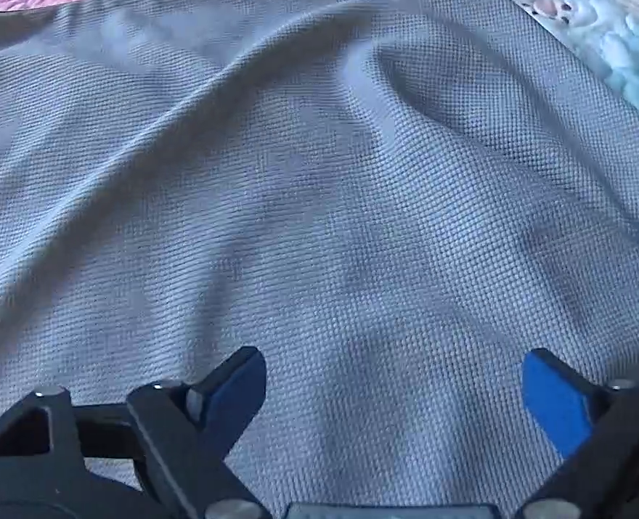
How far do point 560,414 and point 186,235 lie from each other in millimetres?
189

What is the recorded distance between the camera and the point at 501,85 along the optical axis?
29.0cm

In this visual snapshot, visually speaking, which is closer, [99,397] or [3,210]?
[99,397]

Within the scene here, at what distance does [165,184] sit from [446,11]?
205 millimetres

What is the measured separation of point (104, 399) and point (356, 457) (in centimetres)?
10.8

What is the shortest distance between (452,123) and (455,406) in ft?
0.48

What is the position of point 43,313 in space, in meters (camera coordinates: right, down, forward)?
(-0.130, 0.026, 0.229)

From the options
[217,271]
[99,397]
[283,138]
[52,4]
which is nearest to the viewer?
[99,397]

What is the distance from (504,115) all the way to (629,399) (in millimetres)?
223

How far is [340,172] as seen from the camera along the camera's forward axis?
26.9 cm

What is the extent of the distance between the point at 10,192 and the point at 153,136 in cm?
9.0

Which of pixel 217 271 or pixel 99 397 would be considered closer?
pixel 99 397

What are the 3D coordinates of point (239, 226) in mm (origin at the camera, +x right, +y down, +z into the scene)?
(-37, -15, 252)

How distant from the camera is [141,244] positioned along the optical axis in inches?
9.75

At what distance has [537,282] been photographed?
22.9cm

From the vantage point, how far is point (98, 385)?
21.7 cm

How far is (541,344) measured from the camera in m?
0.22

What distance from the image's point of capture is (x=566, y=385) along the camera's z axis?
10.6 centimetres

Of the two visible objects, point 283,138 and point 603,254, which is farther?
point 283,138

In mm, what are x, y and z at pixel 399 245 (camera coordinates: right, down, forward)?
(38, -7, 253)

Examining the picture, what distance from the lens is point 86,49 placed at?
0.31 m

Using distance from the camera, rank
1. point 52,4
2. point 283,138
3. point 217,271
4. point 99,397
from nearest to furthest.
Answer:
point 99,397 → point 217,271 → point 283,138 → point 52,4

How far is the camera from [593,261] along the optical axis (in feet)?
0.74
